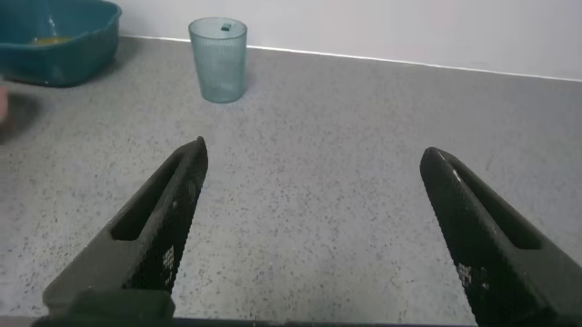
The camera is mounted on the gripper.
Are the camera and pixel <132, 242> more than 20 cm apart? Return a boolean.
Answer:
False
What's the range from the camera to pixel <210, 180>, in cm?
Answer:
36.3
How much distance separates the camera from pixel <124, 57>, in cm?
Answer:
56.1
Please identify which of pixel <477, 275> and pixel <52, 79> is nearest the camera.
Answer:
pixel <477, 275>
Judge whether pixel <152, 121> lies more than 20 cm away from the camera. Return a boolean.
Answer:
True
